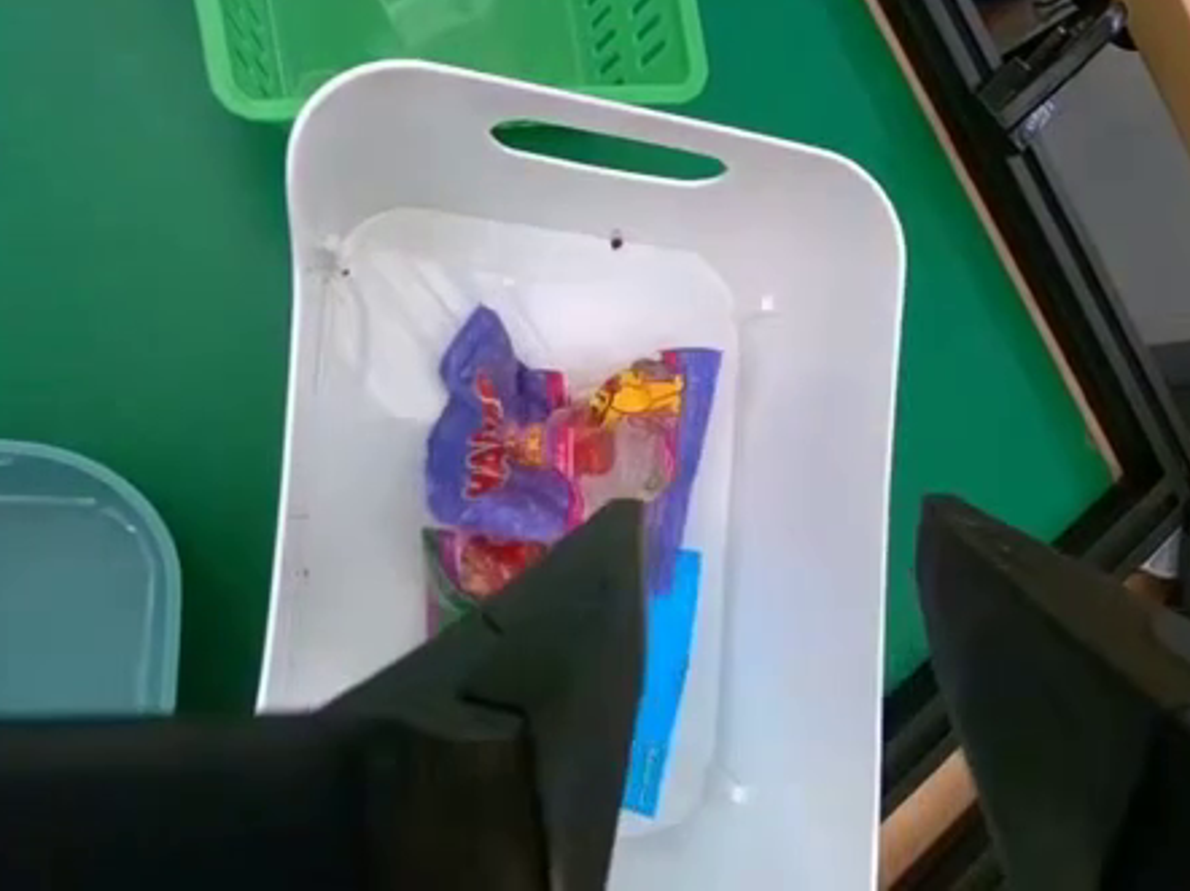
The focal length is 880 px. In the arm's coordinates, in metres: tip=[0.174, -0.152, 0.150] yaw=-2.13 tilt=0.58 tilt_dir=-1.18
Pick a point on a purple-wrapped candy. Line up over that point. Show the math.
Purple-wrapped candy: pixel (569, 448)
Spot straight below the gripper: (542, 520)
Gap right in the image ≈ 0.002 m
Gap up in the image ≈ 0.020 m
Image right, in the arm's axes = (cos(yaw), sin(yaw)) = (cos(-2.13), sin(-2.13)) = (-0.531, -0.848)
Image up, in the arm's axes = (-sin(yaw), cos(yaw)) = (0.848, -0.531)
Move = gap right × image right + gap up × image up = 0.002 × (-0.531, -0.848) + 0.020 × (0.848, -0.531) = (0.016, -0.012) m
New position = tip + move = (0.174, -0.152) + (0.016, -0.012) = (0.190, -0.164) m
Length of the move = √(0.016² + (-0.012)²) = 0.02000 m
Lined up before the move (within 0.02 m)? 0.02000 ≥ 0.02, so no
